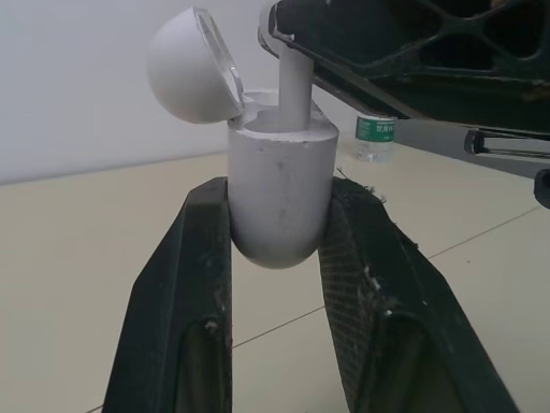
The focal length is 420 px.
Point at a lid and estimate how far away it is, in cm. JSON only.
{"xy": [193, 80], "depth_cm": 7.3}
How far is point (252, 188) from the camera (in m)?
0.078
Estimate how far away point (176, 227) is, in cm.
7.4
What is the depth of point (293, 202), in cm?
7.7
